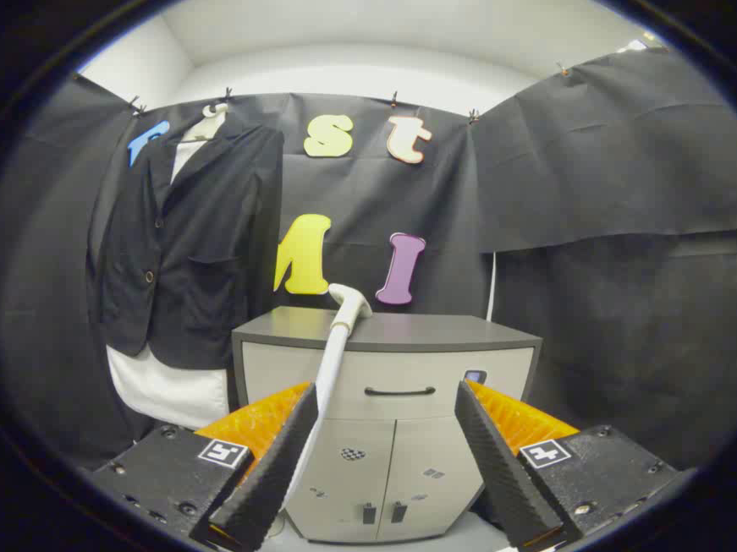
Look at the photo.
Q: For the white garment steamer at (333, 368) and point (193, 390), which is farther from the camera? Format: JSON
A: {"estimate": "point (193, 390)"}
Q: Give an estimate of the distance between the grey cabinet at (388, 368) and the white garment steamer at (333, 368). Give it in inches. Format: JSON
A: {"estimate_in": 3.7}
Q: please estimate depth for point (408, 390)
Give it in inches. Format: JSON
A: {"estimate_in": 15.8}
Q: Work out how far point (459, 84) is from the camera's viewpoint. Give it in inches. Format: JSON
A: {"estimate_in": 40.5}
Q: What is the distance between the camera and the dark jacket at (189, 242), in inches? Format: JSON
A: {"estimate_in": 18.0}
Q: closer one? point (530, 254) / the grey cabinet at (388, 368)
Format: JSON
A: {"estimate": "grey cabinet at (388, 368)"}
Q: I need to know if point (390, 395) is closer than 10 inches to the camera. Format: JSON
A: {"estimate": false}
